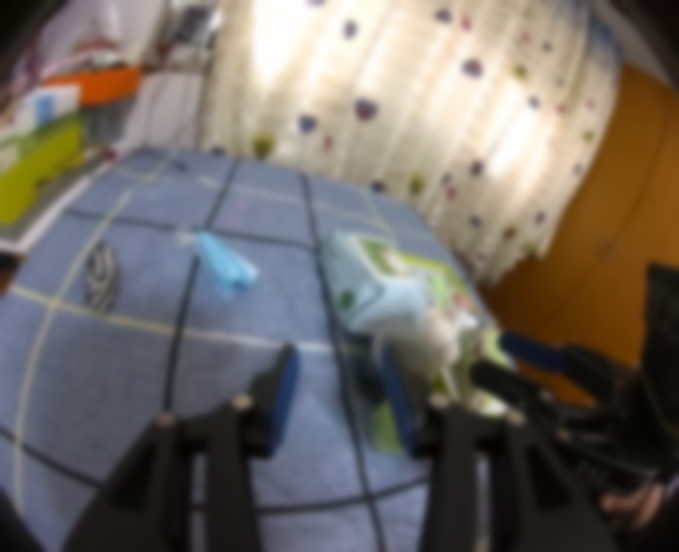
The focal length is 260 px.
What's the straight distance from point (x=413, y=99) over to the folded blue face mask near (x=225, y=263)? 612 mm.
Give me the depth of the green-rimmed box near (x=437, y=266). 452 mm.
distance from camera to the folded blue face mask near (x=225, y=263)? 256 mm.
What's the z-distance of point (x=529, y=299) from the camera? 899 mm.
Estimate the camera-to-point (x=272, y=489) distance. 150 mm.
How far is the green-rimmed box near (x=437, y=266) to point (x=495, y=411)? 278 mm.
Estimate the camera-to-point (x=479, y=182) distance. 814 mm.
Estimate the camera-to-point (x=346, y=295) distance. 294 mm.
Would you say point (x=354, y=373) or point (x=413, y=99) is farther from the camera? Point (x=413, y=99).
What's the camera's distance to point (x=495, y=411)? 244 mm.
